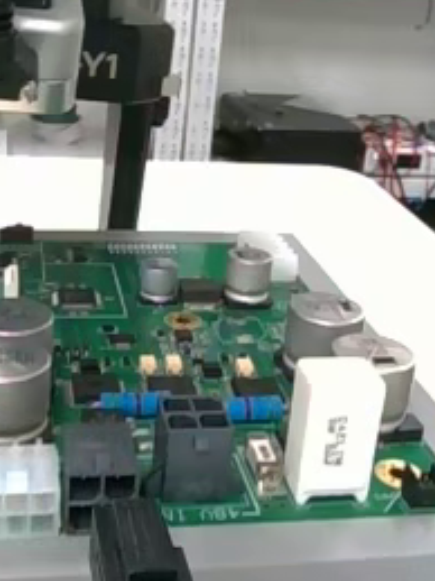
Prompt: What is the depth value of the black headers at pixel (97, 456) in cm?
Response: 16.5

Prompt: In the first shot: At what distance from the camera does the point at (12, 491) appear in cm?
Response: 15.5

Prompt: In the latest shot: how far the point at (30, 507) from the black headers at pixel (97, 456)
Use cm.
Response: 1.6

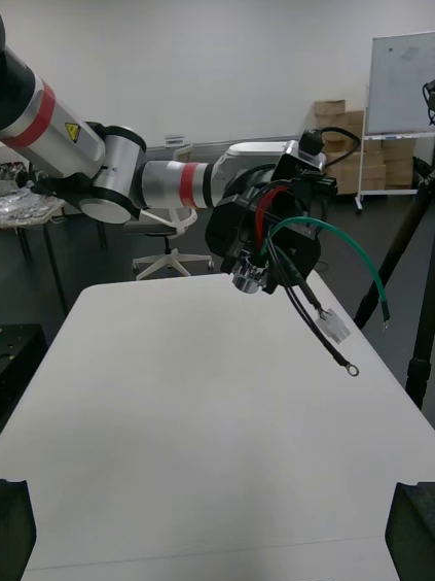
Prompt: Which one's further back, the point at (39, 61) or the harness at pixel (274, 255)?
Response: point at (39, 61)

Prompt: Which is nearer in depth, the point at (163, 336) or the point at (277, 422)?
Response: point at (277, 422)

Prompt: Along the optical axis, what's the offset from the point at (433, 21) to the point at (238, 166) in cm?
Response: -384.7

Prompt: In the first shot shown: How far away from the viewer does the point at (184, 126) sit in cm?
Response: 265.6

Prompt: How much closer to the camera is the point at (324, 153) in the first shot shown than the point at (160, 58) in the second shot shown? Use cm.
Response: 165.3

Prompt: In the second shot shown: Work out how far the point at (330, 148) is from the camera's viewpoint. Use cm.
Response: 462.8

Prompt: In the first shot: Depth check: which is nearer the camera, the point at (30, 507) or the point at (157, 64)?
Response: point at (30, 507)

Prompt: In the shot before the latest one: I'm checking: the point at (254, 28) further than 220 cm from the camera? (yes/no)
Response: yes

